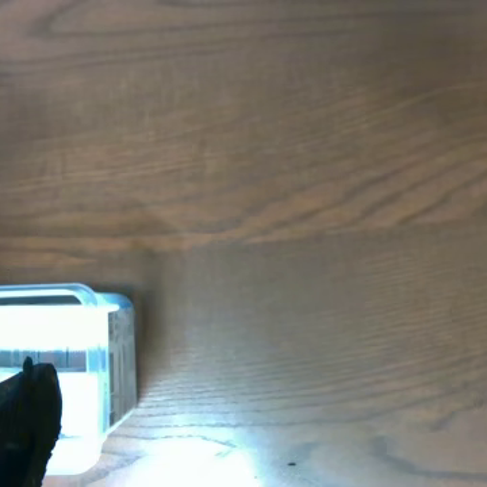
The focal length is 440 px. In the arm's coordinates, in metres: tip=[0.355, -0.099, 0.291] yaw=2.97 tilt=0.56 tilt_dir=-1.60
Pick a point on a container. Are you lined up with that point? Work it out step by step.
Container: pixel (106, 310)
Where the gripper would land: (306, 324)
Error right in the picture ~ -0.159 m
Error up in the picture ~ 0.013 m
Picture right, in the arm's axes = (cos(yaw), sin(yaw)) = (cos(2.97), sin(2.97)) = (-0.985, 0.171)
Picture up, in the arm's axes = (-sin(yaw), cos(yaw)) = (-0.171, -0.985)
Move = error right * picture right + error up * picture up = -0.159 * (-0.985, 0.171) + 0.013 * (-0.171, -0.985) = (0.154, -0.040) m
Target = tip + move = (0.355, -0.099) + (0.154, -0.040) = (0.509, -0.139) m
Length of the move = sqrt(0.154**2 + (-0.040)**2) = 0.159 m
Lined up (within 0.02 m)? 0.159 >= 0.02, so no
